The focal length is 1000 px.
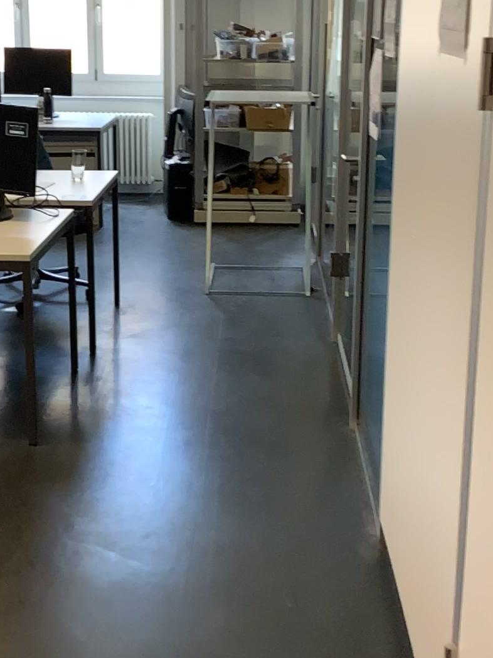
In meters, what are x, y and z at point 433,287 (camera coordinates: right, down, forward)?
(0.41, -0.09, 2.22)

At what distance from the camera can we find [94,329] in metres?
4.96

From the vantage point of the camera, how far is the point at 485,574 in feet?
5.65

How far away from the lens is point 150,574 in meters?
2.96

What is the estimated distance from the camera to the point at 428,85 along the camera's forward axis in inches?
89.5

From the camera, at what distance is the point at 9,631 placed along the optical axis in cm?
269

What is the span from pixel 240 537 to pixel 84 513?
20.1 inches

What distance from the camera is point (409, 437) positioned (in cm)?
257

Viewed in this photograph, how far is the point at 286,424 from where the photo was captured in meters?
3.97

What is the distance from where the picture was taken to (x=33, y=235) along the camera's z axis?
12.5ft

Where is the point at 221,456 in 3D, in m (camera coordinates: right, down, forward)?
(-0.09, 0.46, 3.68)

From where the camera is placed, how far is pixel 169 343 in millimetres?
4814

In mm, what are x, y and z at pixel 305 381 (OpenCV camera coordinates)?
(259, 226, 4411)
